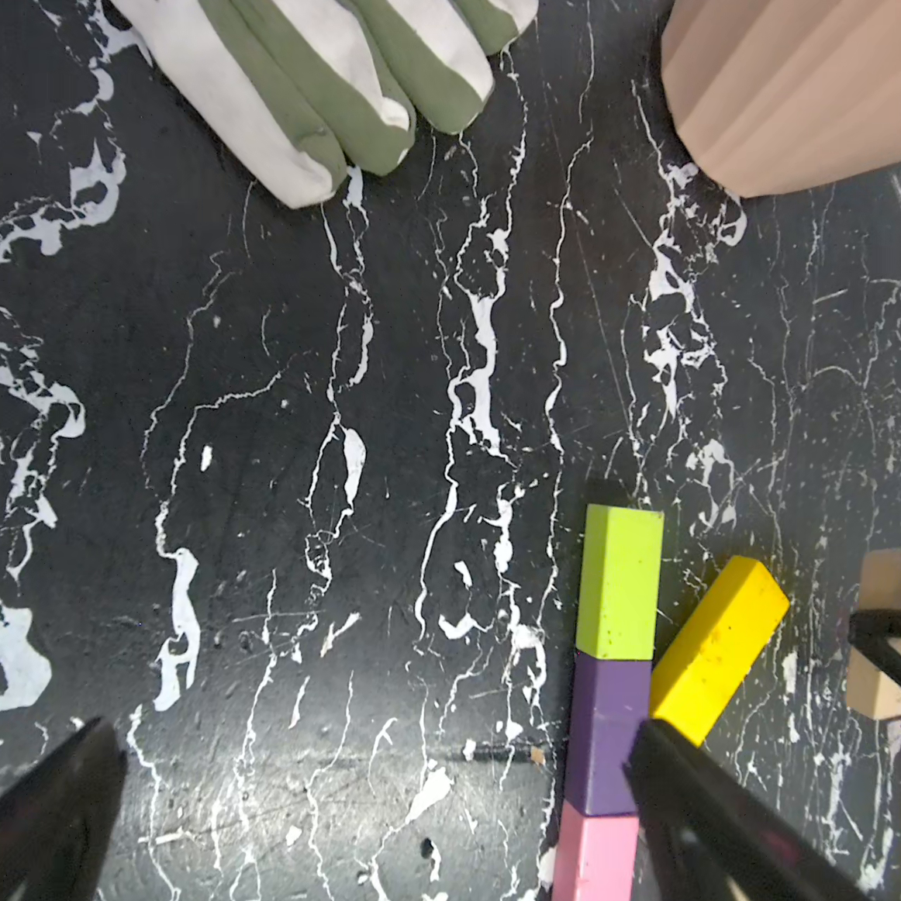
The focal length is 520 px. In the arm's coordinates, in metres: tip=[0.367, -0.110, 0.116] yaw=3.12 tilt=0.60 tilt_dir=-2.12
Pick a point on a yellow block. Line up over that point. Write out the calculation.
Yellow block: at (712, 654)
Where the gripper would land: (293, 609)
Gap right in the picture ≈ 0.188 m
Gap up in the picture ≈ -0.030 m
Picture right, in the arm's axes = (cos(yaw), sin(yaw)) = (cos(3.12), sin(3.12)) = (-1.000, 0.022)
Picture up, in the arm's axes = (-sin(yaw), cos(yaw)) = (-0.022, -1.000)
Move = gap right * picture right + gap up * picture up = 0.188 * (-1.000, 0.022) + (-0.030) * (-0.022, -1.000) = (-0.187, 0.034) m
New position = tip + move = (0.367, -0.110) + (-0.187, 0.034) = (0.180, -0.076) m
Distance to move = sqrt((-0.187)^2 + 0.034^2) = 0.190 m
Lined up to begin with (within 0.02 m)? 0.190 >= 0.02, so no
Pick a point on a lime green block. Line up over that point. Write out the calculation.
Lime green block: at (614, 615)
Where the gripper would land: (293, 609)
Gap right in the picture ≈ 0.132 m
Gap up in the picture ≈ -0.009 m
Picture right, in the arm's axes = (cos(yaw), sin(yaw)) = (cos(3.12), sin(3.12)) = (-1.000, 0.022)
Picture up, in the arm's axes = (-sin(yaw), cos(yaw)) = (-0.022, -1.000)
Move = gap right * picture right + gap up * picture up = 0.132 * (-1.000, 0.022) + (-0.009) * (-0.022, -1.000) = (-0.132, 0.012) m
New position = tip + move = (0.367, -0.110) + (-0.132, 0.012) = (0.235, -0.098) m
Distance to move = sqrt((-0.132)^2 + 0.012^2) = 0.133 m
Lined up to begin with (within 0.02 m)? 0.133 >= 0.02, so no
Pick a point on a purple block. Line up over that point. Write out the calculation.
Purple block: at (609, 689)
Where the gripper would land: (293, 609)
Gap right in the picture ≈ 0.130 m
Gap up in the picture ≈ -0.038 m
Picture right, in the arm's axes = (cos(yaw), sin(yaw)) = (cos(3.12), sin(3.12)) = (-1.000, 0.022)
Picture up, in the arm's axes = (-sin(yaw), cos(yaw)) = (-0.022, -1.000)
Move = gap right * picture right + gap up * picture up = 0.130 * (-1.000, 0.022) + (-0.038) * (-0.022, -1.000) = (-0.129, 0.041) m
New position = tip + move = (0.367, -0.110) + (-0.129, 0.041) = (0.238, -0.069) m
Distance to move = sqrt((-0.129)^2 + 0.041^2) = 0.135 m
Lined up to begin with (within 0.02 m)? 0.135 >= 0.02, so no
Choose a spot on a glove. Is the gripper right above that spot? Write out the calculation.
Glove: at (304, 79)
Where the gripper would land: (293, 609)
Gap right in the picture ≈ 0.001 m
Gap up in the picture ≈ 0.182 m
Picture right, in the arm's axes = (cos(yaw), sin(yaw)) = (cos(3.12), sin(3.12)) = (-1.000, 0.022)
Picture up, in the arm's axes = (-sin(yaw), cos(yaw)) = (-0.022, -1.000)
Move = gap right * picture right + gap up * picture up = 0.001 * (-1.000, 0.022) + 0.182 * (-0.022, -1.000) = (-0.005, -0.182) m
New position = tip + move = (0.367, -0.110) + (-0.005, -0.182) = (0.362, -0.292) m
Distance to move = sqrt((-0.005)^2 + (-0.182)^2) = 0.182 m
Lined up (within 0.02 m)? 0.182 >= 0.02, so no
